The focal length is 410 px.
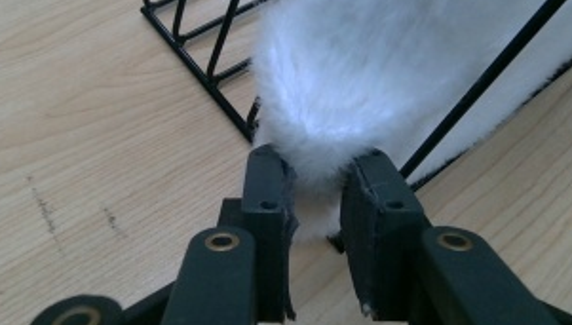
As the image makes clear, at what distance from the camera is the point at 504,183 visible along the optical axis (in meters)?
0.18

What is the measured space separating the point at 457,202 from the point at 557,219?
1.58 inches

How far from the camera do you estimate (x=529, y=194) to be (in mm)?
174

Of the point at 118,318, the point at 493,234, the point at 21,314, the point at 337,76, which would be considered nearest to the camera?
the point at 118,318

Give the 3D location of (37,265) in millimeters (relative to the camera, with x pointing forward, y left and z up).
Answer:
(152, 94, -39)

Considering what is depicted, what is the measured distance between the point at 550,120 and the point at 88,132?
8.26 inches

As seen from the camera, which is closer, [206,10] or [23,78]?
[23,78]

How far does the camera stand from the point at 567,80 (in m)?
0.20

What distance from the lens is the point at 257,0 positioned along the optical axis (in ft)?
0.73

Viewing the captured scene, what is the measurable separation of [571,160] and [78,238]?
0.21m

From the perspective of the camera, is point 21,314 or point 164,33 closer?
point 21,314

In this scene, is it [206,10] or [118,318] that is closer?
[118,318]

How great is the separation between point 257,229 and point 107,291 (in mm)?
100

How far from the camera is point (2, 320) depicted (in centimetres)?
14.3

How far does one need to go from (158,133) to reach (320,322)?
0.338ft

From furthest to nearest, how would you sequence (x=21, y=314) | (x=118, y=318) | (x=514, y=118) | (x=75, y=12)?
(x=75, y=12) → (x=514, y=118) → (x=21, y=314) → (x=118, y=318)

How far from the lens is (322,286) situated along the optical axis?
15.3 centimetres

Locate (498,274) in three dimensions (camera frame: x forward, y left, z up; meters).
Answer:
(0.063, -0.032, -0.017)

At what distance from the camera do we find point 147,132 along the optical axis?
18.1 centimetres

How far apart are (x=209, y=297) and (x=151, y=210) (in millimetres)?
113

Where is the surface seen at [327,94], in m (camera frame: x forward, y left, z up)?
(0.091, -0.009, 0.015)

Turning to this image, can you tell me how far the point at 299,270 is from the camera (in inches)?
6.13

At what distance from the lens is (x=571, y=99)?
0.651ft
